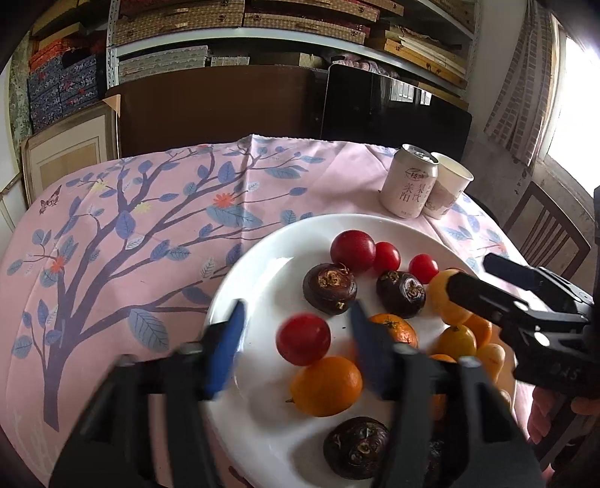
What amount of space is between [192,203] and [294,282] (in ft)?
0.546

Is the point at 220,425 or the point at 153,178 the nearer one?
the point at 220,425

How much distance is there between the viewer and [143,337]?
0.137 meters

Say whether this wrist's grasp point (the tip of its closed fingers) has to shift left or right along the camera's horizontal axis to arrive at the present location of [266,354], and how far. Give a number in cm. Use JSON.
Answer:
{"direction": "left", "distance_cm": 2.0}

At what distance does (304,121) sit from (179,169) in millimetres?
772

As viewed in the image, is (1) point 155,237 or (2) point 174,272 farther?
(1) point 155,237

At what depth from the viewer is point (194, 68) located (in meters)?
0.639

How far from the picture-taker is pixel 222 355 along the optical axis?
7.6 cm

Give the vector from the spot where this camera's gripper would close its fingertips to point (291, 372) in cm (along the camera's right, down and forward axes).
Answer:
(-0.3, 4.8, 0.7)

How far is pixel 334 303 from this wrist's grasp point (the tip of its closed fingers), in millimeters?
41

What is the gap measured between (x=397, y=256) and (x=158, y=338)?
20.9 cm

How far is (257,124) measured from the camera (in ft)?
2.839

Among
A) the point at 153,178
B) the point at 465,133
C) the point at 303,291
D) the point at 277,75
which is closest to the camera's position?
the point at 303,291

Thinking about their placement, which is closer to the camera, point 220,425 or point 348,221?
point 220,425

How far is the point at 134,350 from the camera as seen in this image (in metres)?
0.128

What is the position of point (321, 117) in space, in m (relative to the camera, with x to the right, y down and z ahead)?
(0.107, -0.560, 0.881)

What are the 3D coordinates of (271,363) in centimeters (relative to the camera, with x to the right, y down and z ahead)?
(-1.6, 7.6, 13.8)

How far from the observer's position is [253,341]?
0.142m

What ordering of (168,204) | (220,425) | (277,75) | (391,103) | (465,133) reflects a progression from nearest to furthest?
(220,425) → (168,204) → (277,75) → (391,103) → (465,133)

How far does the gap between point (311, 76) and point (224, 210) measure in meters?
0.867

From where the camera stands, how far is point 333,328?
16.5 centimetres

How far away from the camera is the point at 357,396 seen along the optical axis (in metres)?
0.108

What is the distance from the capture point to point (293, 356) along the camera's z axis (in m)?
0.114

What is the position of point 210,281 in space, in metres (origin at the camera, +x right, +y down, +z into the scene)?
(-0.075, 0.029, 0.189)

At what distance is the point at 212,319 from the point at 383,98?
3.542 ft

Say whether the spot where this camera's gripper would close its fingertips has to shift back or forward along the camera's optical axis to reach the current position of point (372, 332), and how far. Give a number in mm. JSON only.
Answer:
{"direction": "back", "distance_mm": 44}

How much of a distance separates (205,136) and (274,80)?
1.212 ft
